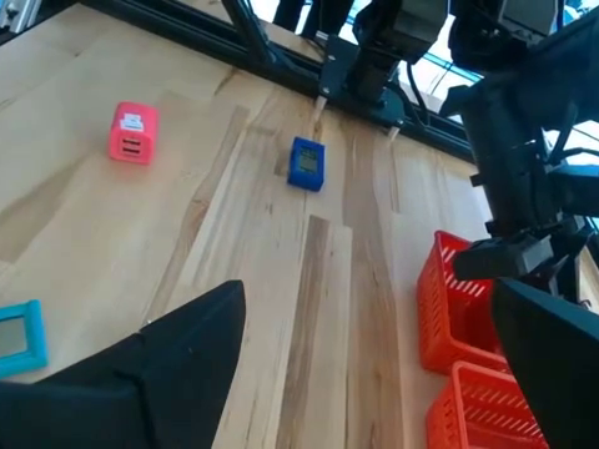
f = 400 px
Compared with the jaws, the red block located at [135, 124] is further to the left in the image.
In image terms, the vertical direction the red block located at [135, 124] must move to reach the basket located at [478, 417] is down.
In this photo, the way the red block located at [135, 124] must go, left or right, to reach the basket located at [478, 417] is right.
